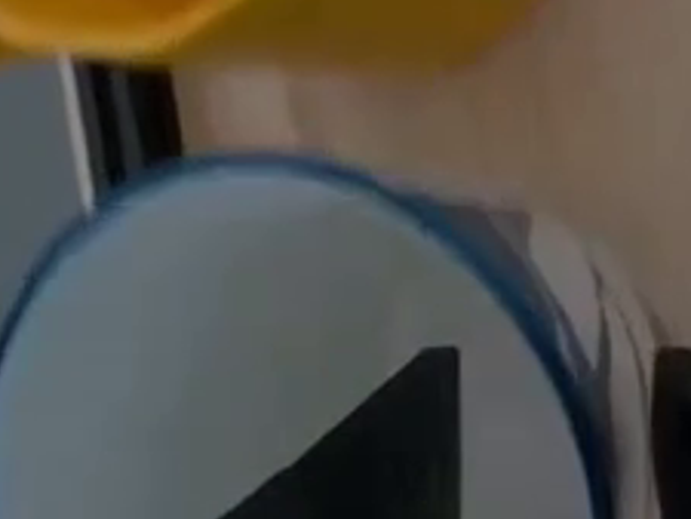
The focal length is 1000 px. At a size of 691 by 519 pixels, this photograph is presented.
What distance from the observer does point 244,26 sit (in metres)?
0.138

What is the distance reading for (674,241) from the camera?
0.192 m

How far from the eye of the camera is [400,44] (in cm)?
17.8

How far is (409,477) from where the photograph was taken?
0.076 metres

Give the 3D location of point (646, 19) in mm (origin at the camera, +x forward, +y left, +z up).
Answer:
(192, -61, 48)

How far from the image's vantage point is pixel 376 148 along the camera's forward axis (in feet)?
0.730

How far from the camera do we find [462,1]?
17.7cm

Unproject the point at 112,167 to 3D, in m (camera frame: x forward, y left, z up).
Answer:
(0.286, 0.063, 0.026)

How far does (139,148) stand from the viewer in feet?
0.918

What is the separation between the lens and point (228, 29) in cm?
13.6

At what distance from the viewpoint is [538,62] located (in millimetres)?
203
